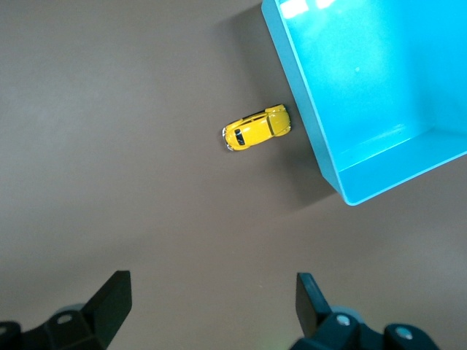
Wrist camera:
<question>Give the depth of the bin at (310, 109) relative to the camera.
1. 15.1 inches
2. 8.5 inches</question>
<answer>1.</answer>
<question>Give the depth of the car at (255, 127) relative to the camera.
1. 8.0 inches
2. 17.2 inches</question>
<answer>2.</answer>
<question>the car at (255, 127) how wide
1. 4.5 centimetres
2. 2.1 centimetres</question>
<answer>1.</answer>
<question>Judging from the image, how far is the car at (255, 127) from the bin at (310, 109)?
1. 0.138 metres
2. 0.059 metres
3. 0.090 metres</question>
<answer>3.</answer>
